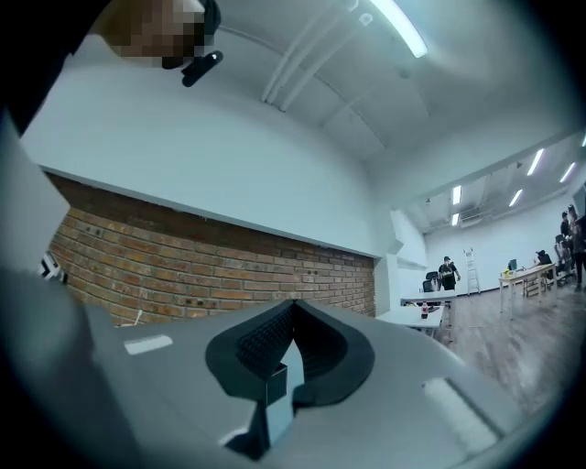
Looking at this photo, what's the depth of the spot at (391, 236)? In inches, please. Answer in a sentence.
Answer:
Relative to the camera, the spot at (391, 236) sits at a depth of 59.3 inches.
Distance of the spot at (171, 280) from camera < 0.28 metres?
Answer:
Nope.
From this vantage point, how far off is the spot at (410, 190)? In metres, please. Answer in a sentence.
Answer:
The distance from the camera to the spot at (410, 190) is 1.440 metres.
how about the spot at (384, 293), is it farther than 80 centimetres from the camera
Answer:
Yep.
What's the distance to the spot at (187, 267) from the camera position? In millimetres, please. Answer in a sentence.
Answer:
The range from the camera to the spot at (187, 267) is 597 millimetres.
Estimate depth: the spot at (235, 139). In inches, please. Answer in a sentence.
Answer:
The camera is separated from the spot at (235, 139) by 31.3 inches.
